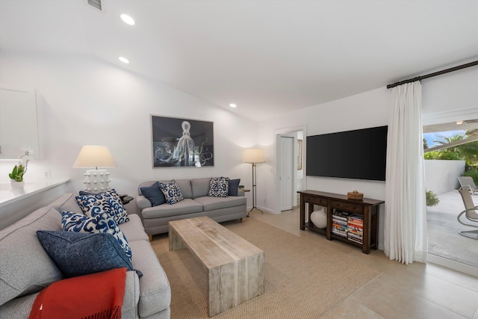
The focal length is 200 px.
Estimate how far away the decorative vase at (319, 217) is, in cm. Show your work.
Edge pixels: (322, 208), (322, 229)
Physical size ≈ 35.0 cm
Apparent size = 229 - 208 = 21 px
Distance = focal length × physical size / apparent size = 200 × 35.0 / 21 = 333.3 cm
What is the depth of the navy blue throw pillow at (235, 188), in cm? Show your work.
Edge pixels: (234, 179), (234, 196)
Physical size ≈ 37.1 cm
Apparent size = 196 - 179 = 17 px
Distance = focal length × physical size / apparent size = 200 × 37.1 / 17 = 436.5 cm
